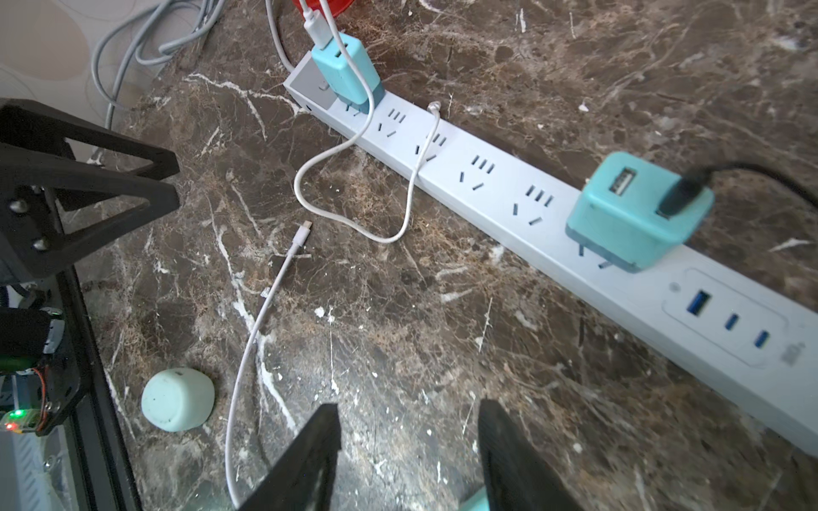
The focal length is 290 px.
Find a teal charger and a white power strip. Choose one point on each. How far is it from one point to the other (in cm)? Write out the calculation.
Teal charger: at (614, 224), depth ≈ 12.3 cm
White power strip: at (722, 325), depth ≈ 13.1 cm
Gap in the image plane ≈ 7.0 cm
Depth gap = 13.1 − 12.3 = 0.8 cm
Straight-line distance = √(gap in the image plane² + depth gap²) = √(7.0² + 0.8²) = 7.0 cm
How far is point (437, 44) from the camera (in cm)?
27.8
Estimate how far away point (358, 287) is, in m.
0.233
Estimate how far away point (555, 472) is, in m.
0.160
